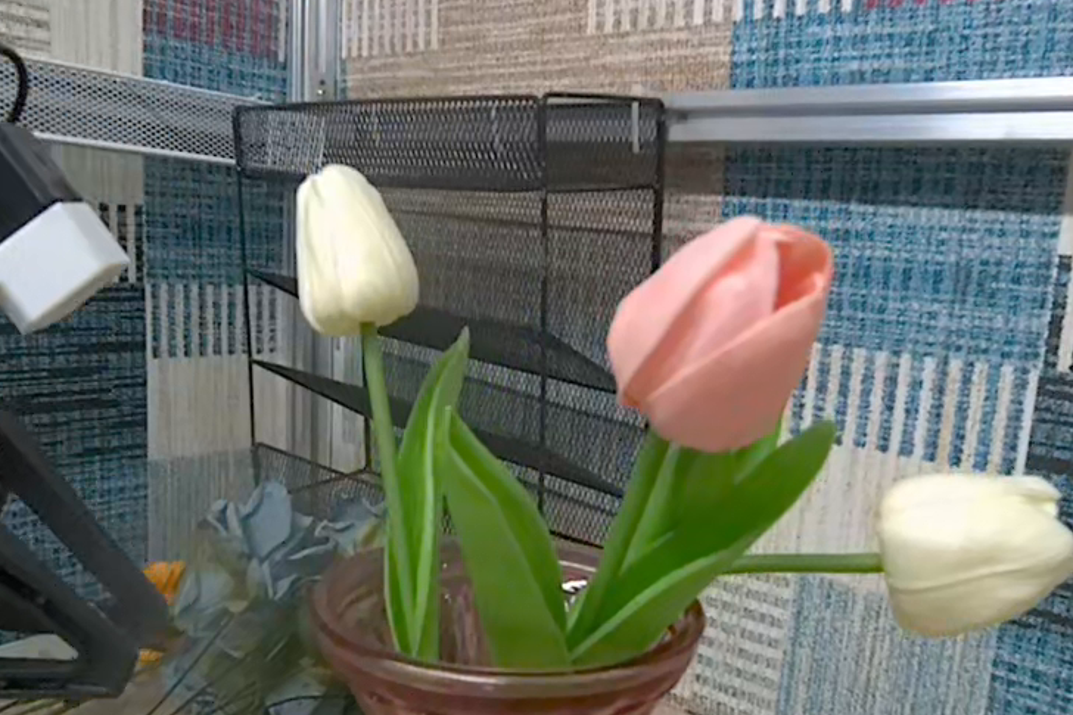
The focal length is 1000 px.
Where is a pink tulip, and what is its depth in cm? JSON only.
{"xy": [717, 326], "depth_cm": 16.8}
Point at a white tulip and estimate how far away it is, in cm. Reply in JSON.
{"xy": [973, 534], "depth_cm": 22.1}
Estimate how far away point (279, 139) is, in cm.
78.6
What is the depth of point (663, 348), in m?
0.17
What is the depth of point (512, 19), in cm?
77.6
